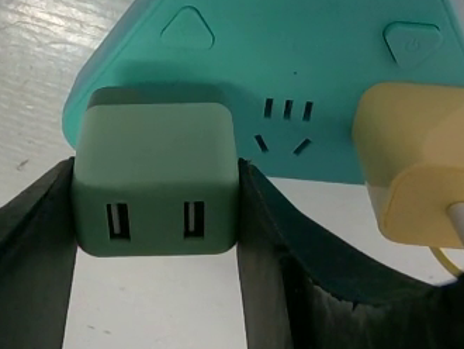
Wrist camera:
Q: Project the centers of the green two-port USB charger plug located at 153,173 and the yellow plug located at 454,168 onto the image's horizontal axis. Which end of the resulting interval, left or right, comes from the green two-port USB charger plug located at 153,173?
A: left
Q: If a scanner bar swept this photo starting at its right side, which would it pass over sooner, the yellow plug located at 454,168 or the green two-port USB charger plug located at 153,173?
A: the yellow plug
